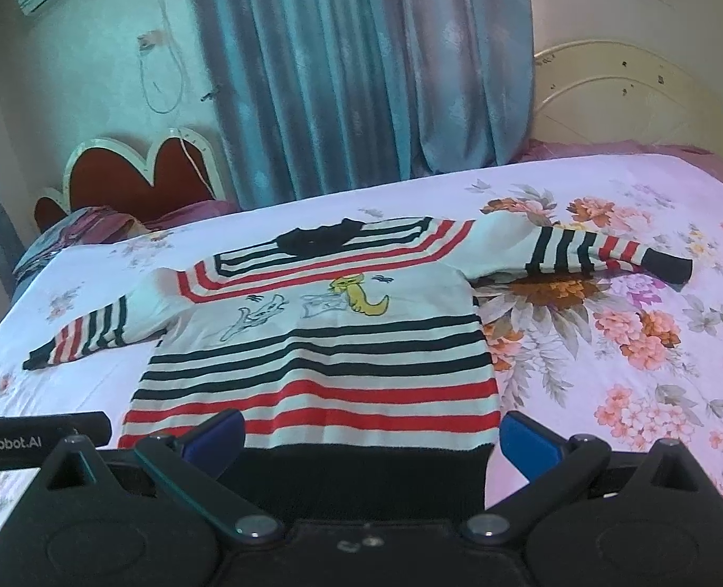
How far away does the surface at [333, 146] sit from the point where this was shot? I'd estimate 68.5 inches.
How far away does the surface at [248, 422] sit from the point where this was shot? I'd estimate 14.4 inches.
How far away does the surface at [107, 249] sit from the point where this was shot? I'd estimate 34.3 inches.
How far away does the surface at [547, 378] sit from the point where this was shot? I'd estimate 13.7 inches.
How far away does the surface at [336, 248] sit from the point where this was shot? I'd estimate 25.4 inches.
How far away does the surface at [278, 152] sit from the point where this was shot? I'd estimate 70.0 inches.
